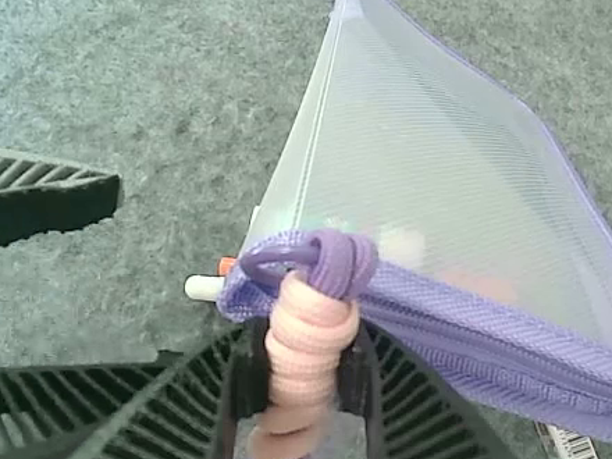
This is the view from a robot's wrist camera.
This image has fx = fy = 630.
please estimate depth for pixel 601,148
[centimeters] No need to be exact. Format: JSON
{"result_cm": 31}
Between pixel 132,358 and pixel 4,31, which is at greater depth? Format: JSON
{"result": "pixel 4,31"}
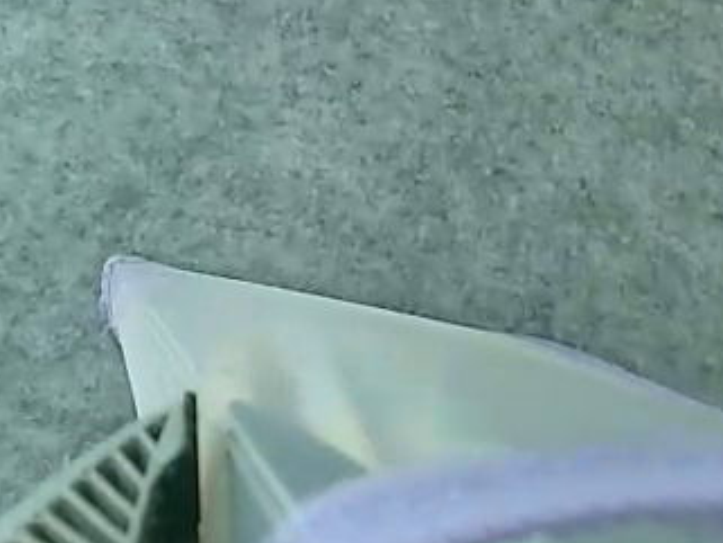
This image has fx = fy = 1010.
please estimate depth for pixel 55,269
[centimeters] No need to be exact. Format: JSON
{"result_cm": 27}
